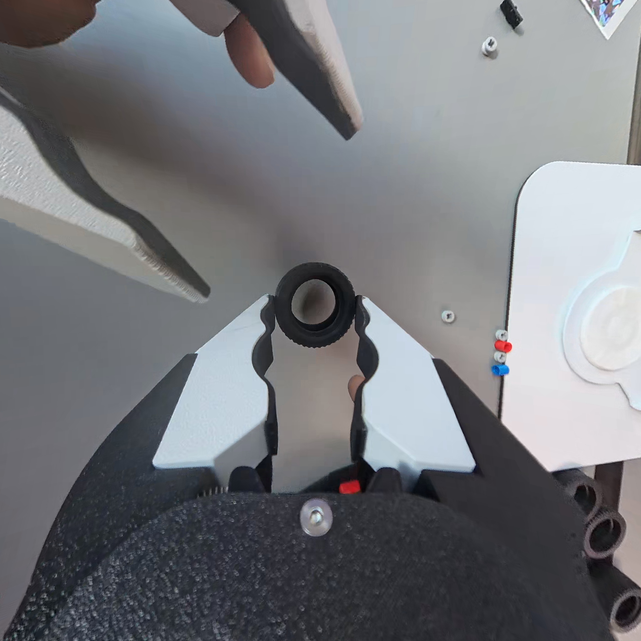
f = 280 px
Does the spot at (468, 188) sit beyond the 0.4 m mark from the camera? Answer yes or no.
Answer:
No.
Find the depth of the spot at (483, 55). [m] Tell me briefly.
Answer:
About 0.173 m.
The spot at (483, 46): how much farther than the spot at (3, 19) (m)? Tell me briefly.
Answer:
Depth difference is 0.083 m.
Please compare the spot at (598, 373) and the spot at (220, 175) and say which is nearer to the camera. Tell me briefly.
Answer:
The closer one is the spot at (220, 175).
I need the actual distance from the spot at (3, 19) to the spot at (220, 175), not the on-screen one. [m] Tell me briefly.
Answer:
0.082 m or so.
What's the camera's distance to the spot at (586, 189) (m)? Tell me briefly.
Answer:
Its depth is about 0.194 m.
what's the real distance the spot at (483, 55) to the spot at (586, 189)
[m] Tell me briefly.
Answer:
I'd say 0.112 m.
